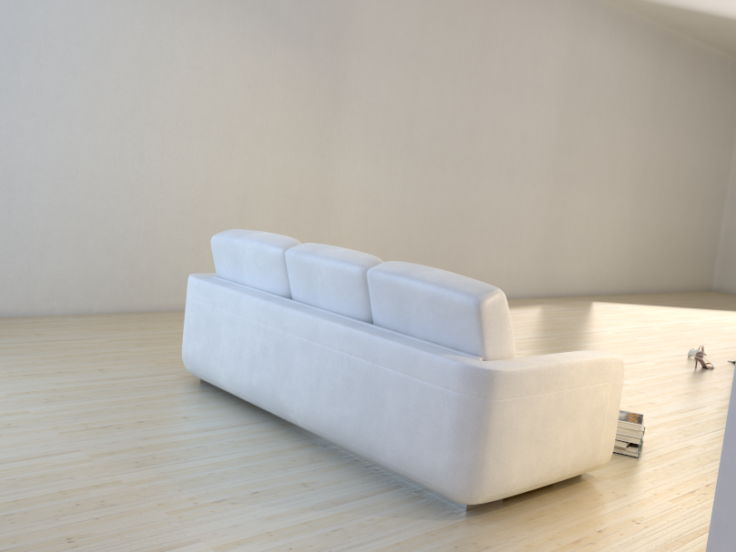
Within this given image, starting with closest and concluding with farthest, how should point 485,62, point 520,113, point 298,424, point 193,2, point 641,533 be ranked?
point 641,533 → point 298,424 → point 193,2 → point 485,62 → point 520,113

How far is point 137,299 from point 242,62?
1997mm

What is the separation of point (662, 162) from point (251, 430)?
29.2ft

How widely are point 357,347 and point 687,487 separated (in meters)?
1.59

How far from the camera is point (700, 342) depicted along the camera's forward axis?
7.46 meters

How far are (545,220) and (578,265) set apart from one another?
973 mm

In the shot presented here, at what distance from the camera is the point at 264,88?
6.49 metres

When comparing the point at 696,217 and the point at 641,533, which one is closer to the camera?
the point at 641,533

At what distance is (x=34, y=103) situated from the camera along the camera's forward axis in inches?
210

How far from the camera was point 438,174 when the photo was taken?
7.99 metres

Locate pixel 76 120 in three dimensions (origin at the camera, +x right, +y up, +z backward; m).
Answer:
(-1.97, 1.06, -5.54)

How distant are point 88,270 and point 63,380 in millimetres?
1771

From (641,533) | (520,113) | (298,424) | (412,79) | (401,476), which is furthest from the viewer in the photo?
(520,113)

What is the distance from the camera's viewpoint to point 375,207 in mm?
7504

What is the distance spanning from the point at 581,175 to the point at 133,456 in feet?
25.0

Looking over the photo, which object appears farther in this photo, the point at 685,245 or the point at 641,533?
the point at 685,245

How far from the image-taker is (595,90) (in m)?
9.59

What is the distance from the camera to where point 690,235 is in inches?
466

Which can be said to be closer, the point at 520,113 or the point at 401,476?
the point at 401,476

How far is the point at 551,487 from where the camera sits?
333cm

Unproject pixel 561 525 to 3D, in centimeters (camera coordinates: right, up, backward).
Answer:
(72, -92, -297)

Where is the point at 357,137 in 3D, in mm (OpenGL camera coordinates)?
(-88, 1240, -7222)

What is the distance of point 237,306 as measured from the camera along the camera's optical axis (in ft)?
12.9
